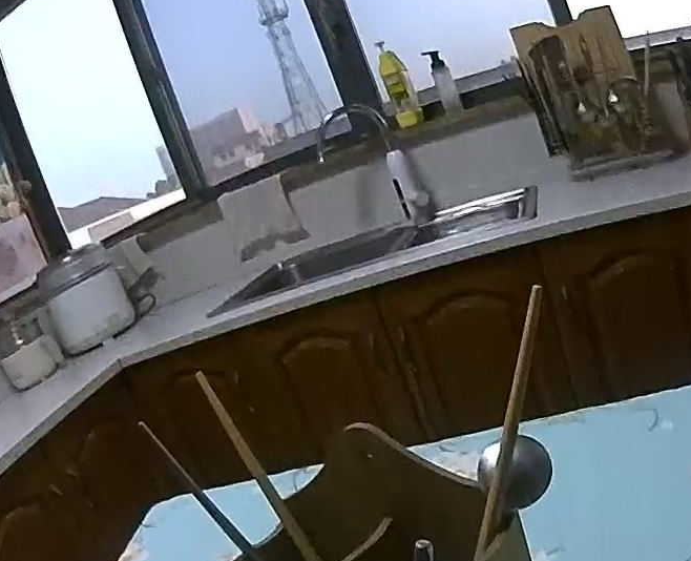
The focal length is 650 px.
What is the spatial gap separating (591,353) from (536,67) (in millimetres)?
717

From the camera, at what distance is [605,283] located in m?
1.220

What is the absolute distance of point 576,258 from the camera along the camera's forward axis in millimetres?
1227

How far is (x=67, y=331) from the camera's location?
1877 millimetres

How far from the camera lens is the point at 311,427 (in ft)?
4.919

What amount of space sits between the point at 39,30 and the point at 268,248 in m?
1.354

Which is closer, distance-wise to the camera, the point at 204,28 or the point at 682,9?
the point at 682,9

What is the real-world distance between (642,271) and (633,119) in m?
0.477

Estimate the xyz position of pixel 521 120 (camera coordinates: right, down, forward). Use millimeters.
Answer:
(463, -452, 1693)

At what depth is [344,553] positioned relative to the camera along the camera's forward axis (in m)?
0.339

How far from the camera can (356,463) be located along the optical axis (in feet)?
1.047

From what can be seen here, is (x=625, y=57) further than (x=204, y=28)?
No

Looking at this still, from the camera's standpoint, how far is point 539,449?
11.24 inches

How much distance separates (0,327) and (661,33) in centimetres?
214.7

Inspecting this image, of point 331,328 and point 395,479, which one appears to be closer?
point 395,479

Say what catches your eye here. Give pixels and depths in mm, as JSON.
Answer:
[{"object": "metal spoon", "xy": [516, 471], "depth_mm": 279}]

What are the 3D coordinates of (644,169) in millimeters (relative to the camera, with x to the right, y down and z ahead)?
(716, -301, 1462)

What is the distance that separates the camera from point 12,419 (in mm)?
1463
